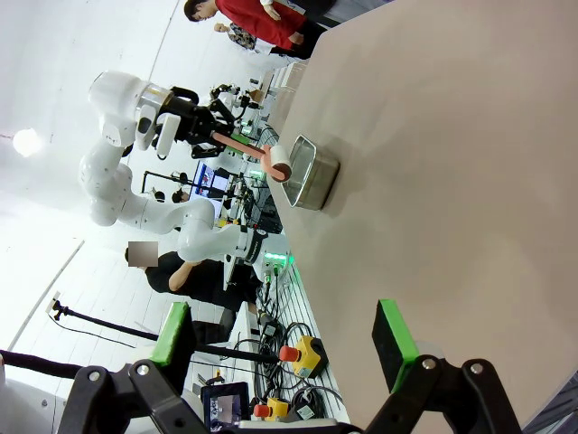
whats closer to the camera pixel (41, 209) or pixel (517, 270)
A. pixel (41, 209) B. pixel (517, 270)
B. pixel (517, 270)
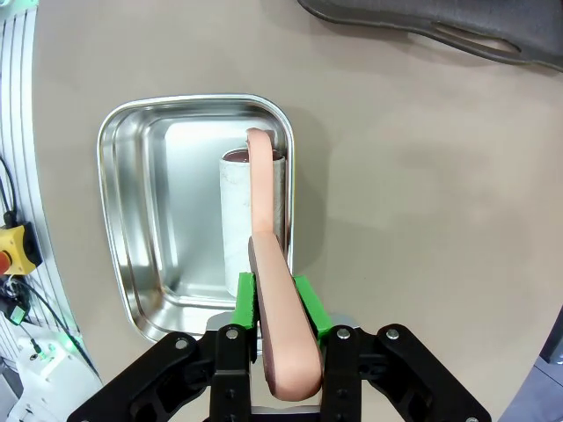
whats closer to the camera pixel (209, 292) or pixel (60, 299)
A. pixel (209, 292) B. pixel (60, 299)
A. pixel (209, 292)
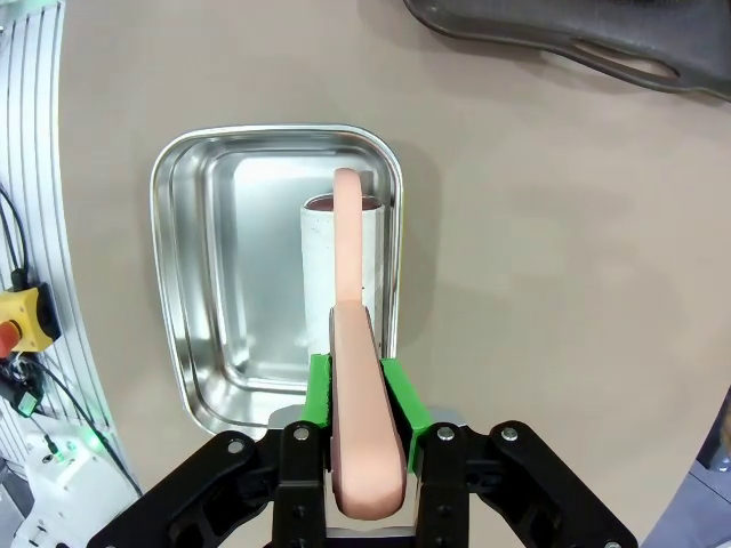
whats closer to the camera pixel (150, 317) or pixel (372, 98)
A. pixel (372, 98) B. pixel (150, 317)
A. pixel (372, 98)
